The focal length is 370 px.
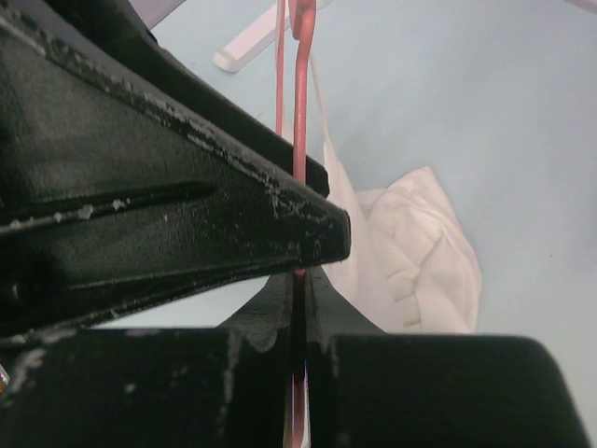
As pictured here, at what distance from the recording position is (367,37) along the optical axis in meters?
0.49

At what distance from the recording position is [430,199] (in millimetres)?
398

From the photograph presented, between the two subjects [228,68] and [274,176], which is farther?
[228,68]

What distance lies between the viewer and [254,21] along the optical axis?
0.50m

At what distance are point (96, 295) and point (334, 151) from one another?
14.57 inches

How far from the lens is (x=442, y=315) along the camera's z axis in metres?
0.35

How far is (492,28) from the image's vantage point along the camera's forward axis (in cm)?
47.3

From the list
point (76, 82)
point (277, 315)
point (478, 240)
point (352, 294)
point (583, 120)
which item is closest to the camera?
point (76, 82)

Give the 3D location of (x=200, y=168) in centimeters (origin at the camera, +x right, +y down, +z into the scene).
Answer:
(-2.2, -1.2, 7.8)

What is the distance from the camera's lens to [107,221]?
0.08m

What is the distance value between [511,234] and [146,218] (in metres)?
0.39

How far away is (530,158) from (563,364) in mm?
216

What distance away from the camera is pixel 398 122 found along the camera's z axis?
438 mm

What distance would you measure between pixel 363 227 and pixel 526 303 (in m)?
0.17

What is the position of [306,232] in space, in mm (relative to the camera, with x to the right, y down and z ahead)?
(1, 2, 87)

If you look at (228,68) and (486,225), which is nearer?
(486,225)

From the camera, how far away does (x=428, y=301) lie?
0.36 metres

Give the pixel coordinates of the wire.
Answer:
(299, 112)
